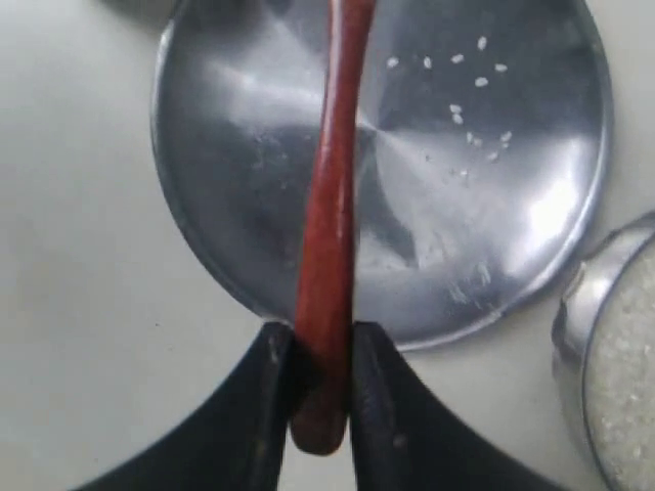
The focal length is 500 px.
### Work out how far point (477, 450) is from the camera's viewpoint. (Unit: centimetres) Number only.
6.8

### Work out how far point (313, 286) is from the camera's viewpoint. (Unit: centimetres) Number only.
10.6

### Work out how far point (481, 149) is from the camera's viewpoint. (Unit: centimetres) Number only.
23.8

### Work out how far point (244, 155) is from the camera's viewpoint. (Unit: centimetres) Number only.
23.7

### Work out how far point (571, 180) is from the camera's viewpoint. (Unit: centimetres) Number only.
23.1

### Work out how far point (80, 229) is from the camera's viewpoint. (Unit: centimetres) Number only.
23.9

